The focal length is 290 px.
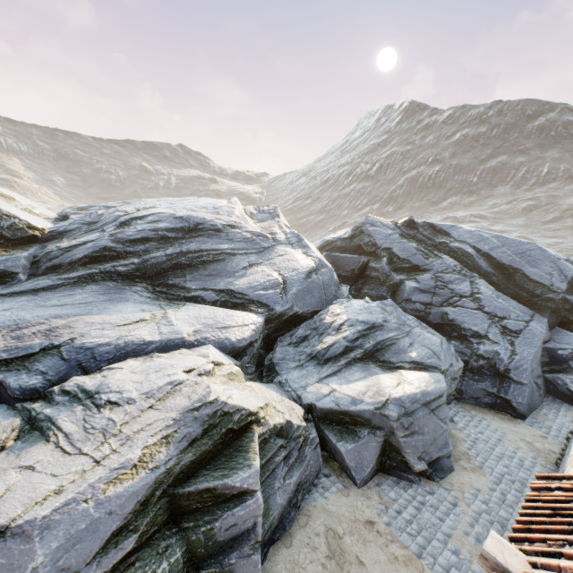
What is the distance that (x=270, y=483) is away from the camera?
21.0 ft

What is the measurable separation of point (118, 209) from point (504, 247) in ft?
72.1

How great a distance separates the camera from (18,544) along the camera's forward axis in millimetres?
3461

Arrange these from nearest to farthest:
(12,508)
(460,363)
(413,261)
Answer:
(12,508)
(460,363)
(413,261)

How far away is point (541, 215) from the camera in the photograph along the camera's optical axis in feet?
170

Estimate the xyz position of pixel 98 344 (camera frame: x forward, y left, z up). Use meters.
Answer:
(7.95, 5.23, -1.60)

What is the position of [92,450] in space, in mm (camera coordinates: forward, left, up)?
(4629, 3132, -2654)

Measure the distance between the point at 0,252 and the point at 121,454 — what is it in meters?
12.6

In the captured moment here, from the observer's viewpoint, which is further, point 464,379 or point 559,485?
point 464,379

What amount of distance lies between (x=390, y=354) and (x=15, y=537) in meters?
9.96

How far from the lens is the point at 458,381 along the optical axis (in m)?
12.3

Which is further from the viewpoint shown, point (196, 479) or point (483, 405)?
point (483, 405)

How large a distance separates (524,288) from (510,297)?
789 mm

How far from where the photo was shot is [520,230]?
47.8 meters

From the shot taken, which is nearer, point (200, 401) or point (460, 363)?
point (200, 401)

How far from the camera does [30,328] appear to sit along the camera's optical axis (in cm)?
830

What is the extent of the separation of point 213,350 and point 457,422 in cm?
953

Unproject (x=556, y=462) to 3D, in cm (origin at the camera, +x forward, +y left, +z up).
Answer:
(907, -855, -557)

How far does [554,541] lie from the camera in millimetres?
3621

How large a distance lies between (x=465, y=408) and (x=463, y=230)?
10.9 metres

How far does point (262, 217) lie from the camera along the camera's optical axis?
17.2 meters

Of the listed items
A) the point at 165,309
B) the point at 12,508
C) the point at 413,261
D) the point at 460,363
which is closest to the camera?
the point at 12,508

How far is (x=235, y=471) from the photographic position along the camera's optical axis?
497 centimetres
